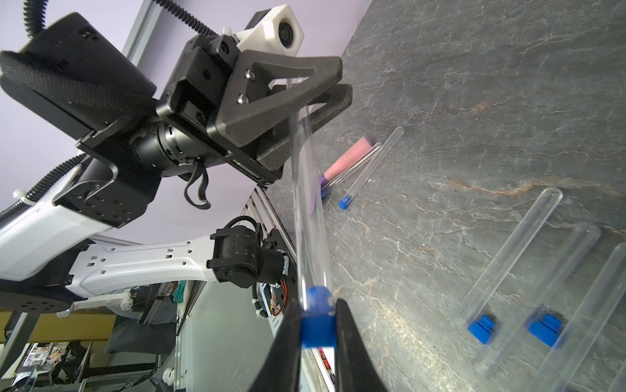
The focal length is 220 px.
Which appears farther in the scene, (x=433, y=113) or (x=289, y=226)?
(x=289, y=226)

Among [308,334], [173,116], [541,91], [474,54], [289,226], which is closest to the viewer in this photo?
[308,334]

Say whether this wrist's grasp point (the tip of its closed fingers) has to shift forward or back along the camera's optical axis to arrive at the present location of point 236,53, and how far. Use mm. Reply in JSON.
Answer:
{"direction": "forward", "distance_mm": 54}

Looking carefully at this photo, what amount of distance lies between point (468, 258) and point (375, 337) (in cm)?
14.5

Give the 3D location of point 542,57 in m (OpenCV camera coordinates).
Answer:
(0.261, -0.142, 0.251)

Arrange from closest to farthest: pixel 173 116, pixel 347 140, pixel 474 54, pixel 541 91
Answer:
1. pixel 173 116
2. pixel 541 91
3. pixel 474 54
4. pixel 347 140

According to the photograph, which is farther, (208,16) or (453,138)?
(208,16)

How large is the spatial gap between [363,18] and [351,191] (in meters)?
0.47

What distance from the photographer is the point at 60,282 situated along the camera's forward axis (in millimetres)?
291

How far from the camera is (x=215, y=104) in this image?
0.14 m

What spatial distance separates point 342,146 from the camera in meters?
0.46

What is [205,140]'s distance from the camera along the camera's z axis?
0.468ft

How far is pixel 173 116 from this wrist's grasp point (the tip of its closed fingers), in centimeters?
12.6

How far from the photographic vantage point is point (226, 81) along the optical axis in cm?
14.5

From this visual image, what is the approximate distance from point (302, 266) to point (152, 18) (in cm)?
57.1

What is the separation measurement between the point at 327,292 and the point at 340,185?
1.143ft

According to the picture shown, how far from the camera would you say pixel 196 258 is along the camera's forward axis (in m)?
0.35

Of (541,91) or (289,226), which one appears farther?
(289,226)

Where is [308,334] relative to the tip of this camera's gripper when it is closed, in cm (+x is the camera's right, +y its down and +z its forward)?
(-0.3, -0.4, -1.8)

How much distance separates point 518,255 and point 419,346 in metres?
0.13

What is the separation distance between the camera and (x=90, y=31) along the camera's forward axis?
0.14 metres

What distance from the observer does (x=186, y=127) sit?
0.13m

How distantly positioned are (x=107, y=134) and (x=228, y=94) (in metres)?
0.10

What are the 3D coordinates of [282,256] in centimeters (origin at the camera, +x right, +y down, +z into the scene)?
(-6.5, 12.5, 44.6)

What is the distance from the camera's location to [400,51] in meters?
0.43

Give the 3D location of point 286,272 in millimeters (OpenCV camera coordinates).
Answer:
(-55, 151, 435)

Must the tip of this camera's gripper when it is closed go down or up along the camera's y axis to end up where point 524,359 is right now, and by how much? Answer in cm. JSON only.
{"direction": "down", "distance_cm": 8.3}
